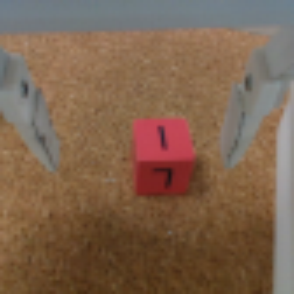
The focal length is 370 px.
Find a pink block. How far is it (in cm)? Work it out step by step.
Pixel: (166, 155)
Opposite edges: (164, 120), (164, 194)
Size in the image = 194 − 120 = 74 px
Real size ≈ 4.7 cm
Distance = focal length × real size / size in the image = 370 × 4.7 / 74 = 23.5 cm
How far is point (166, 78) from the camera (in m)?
0.316
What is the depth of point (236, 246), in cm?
22.1
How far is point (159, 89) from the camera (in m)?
0.307
